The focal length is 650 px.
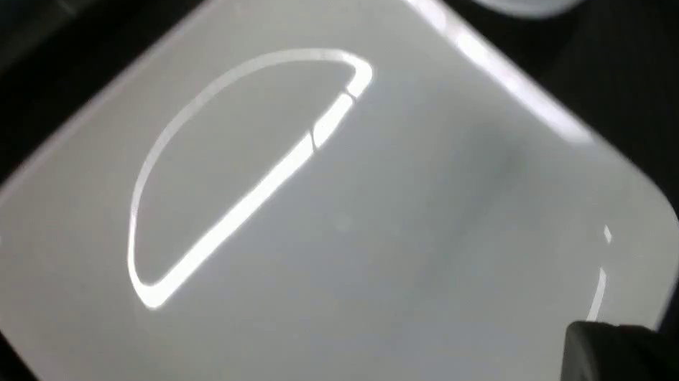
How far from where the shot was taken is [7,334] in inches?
9.53

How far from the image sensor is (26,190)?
0.262 m

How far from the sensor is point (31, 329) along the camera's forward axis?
246mm

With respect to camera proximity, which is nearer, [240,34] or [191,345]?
[191,345]

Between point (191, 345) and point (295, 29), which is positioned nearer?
point (191, 345)

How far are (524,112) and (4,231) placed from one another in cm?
23.3

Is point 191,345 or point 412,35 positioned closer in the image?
point 191,345

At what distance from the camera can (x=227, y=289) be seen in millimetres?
267

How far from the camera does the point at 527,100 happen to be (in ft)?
1.037

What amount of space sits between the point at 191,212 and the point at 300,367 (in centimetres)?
7.9

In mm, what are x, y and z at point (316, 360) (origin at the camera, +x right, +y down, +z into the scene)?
(-9, 69, 263)

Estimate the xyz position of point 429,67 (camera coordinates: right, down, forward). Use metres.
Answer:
(0.044, -0.060, 0.317)

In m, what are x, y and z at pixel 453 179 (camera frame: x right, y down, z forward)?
(0.053, -0.005, 0.301)

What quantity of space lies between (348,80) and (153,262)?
0.122m

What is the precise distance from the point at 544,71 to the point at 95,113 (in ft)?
0.708

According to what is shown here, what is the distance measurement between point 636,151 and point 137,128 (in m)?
0.240

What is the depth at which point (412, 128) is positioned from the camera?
1.005ft

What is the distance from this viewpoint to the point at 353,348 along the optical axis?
26.7 cm

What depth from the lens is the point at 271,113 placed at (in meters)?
0.296

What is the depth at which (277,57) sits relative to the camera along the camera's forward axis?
0.305 meters

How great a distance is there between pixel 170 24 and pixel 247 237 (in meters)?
0.108
